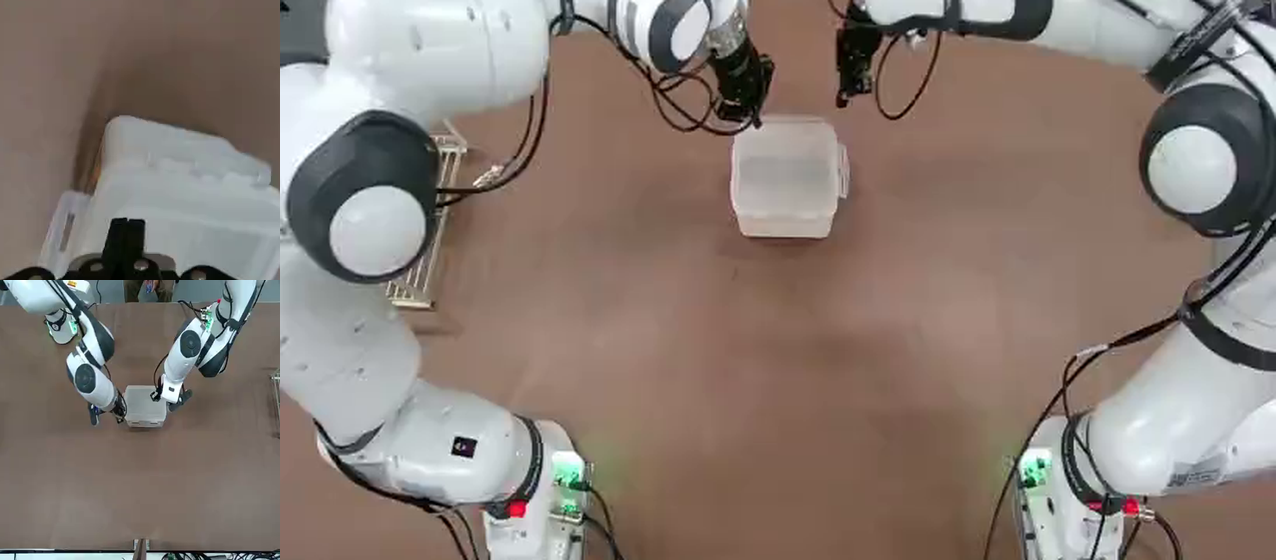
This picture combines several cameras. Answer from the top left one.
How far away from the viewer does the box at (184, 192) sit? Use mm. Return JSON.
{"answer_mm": 240}
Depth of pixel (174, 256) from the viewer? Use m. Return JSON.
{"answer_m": 0.247}
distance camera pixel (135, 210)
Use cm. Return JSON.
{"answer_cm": 22.3}
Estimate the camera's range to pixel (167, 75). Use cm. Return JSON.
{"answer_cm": 32.7}
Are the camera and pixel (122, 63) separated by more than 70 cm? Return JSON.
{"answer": false}
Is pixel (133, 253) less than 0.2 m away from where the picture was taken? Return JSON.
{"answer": true}
